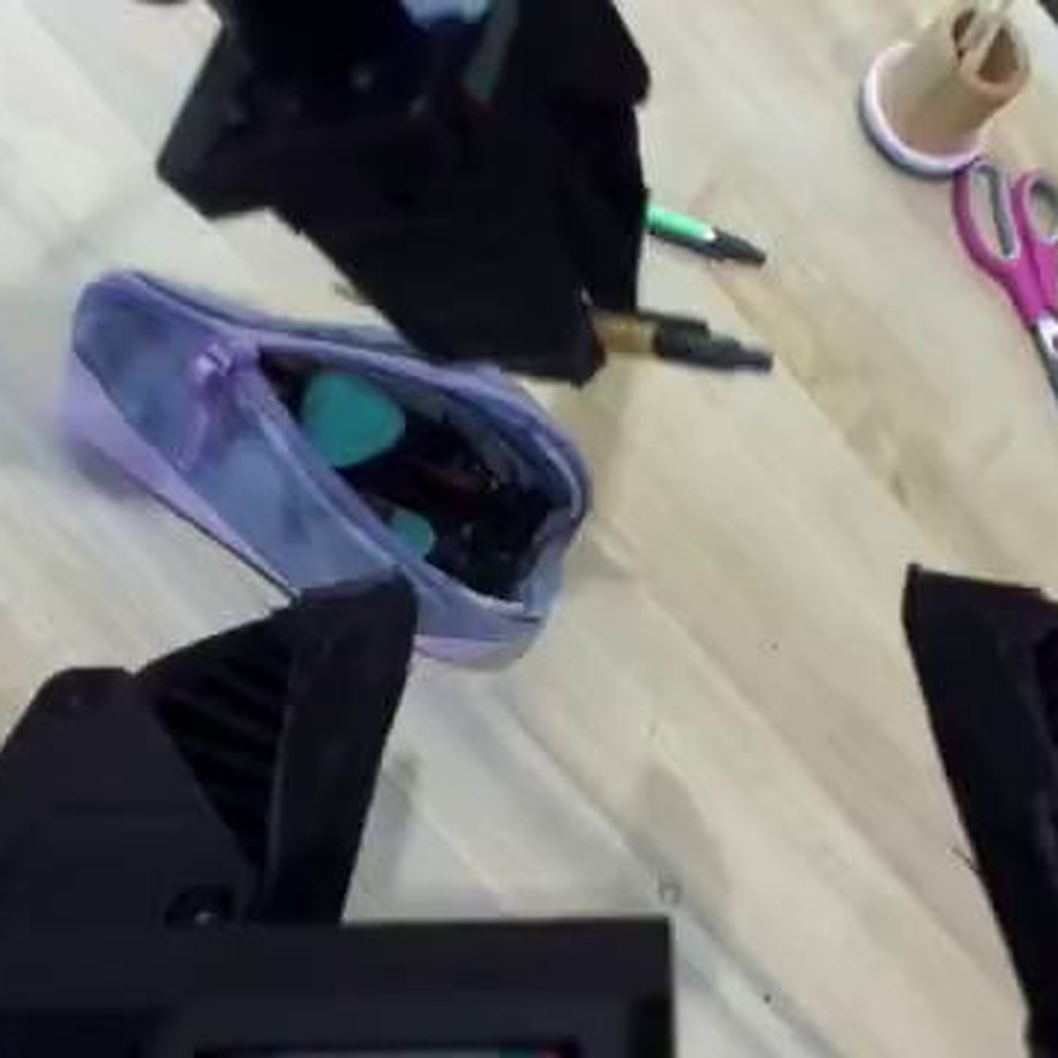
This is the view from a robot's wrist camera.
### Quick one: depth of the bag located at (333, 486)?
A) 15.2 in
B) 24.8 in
A)

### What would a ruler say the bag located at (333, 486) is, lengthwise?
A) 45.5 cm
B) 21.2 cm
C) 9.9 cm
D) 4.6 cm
B)

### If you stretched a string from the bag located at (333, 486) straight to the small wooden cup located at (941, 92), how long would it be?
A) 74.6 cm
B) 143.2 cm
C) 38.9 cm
C)

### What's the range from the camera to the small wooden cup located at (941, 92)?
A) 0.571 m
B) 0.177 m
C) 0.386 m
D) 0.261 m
A)

